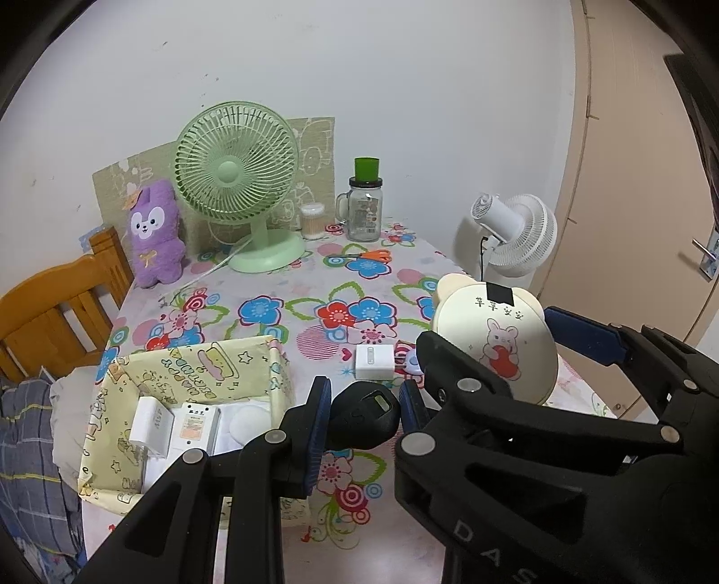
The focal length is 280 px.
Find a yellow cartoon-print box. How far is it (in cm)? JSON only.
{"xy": [250, 359], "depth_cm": 24.3}
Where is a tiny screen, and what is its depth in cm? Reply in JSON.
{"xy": [366, 419], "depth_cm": 10.4}
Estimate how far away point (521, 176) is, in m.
0.848
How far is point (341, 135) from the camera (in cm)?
56.1
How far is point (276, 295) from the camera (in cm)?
45.1
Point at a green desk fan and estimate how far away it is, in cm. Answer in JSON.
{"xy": [238, 179], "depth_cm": 35.2}
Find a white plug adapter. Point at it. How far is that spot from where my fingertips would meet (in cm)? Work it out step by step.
Where the fingertips would meet: pixel (361, 386), depth ≈ 13.1 cm
White plug adapter: pixel (373, 362), depth ≈ 31.4 cm
Forward = object depth - fingertip depth = 31.4 - 13.1 = 18.3 cm
Right of the fingertips ≈ 1.3 cm
Down from the fingertips ≈ 2.1 cm
Total distance = √(forward² + right² + down²) = √(18.3² + 1.3² + 2.1²) = 18.5 cm
